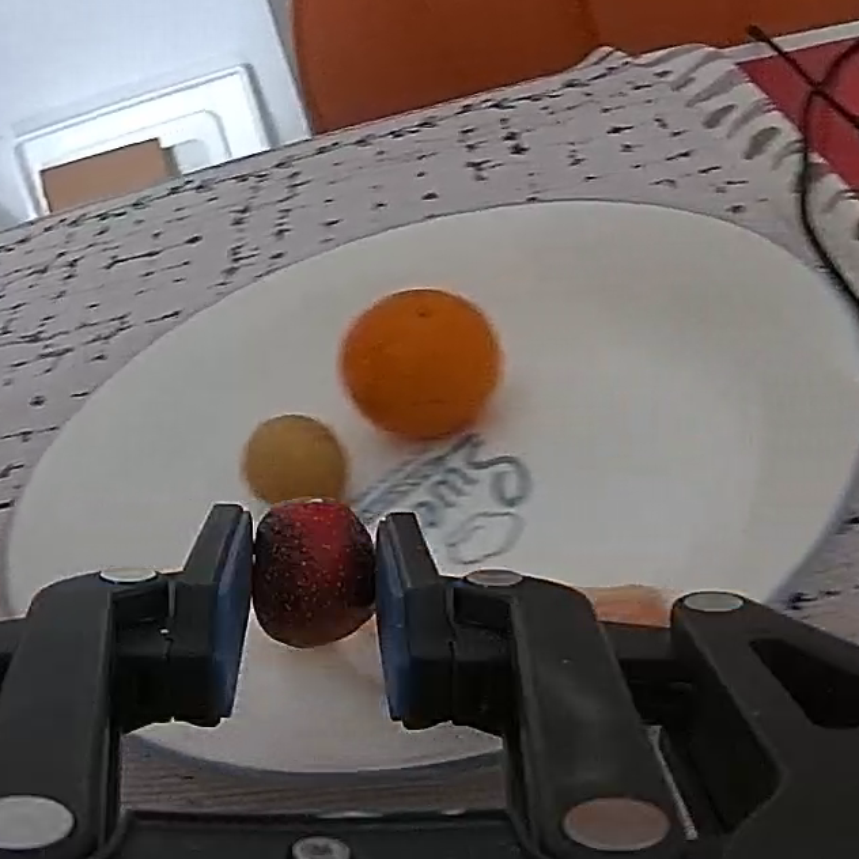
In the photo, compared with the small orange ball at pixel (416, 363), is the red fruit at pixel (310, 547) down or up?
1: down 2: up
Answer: 1
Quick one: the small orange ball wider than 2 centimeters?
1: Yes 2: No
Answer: 1
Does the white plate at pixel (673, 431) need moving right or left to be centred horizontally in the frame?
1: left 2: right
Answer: 1
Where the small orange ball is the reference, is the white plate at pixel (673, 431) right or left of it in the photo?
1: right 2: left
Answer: 1
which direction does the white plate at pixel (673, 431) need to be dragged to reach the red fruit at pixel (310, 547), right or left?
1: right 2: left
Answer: 2
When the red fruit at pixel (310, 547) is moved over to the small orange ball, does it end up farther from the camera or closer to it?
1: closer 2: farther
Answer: 2
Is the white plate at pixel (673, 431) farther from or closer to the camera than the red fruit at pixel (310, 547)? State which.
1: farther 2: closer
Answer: 1
